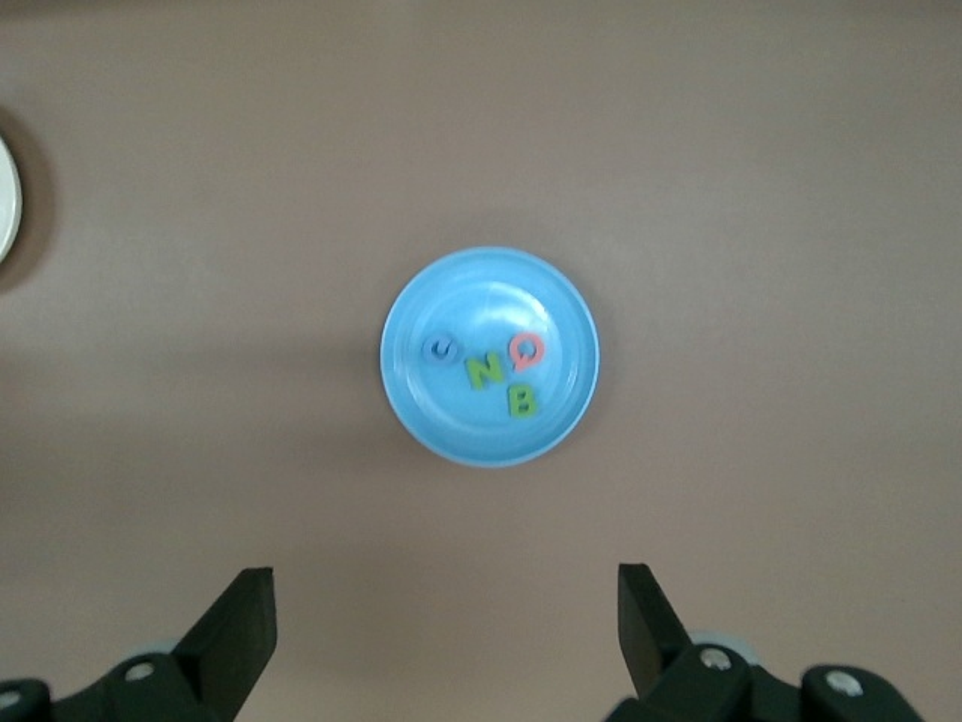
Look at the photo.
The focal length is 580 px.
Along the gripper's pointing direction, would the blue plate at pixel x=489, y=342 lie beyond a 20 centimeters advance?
Yes
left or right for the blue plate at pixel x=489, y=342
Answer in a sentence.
The answer is right.
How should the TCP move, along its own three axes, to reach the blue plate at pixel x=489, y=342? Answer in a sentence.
You'd move 1.9 centimeters right, 3.5 centimeters up and 38.6 centimeters forward.
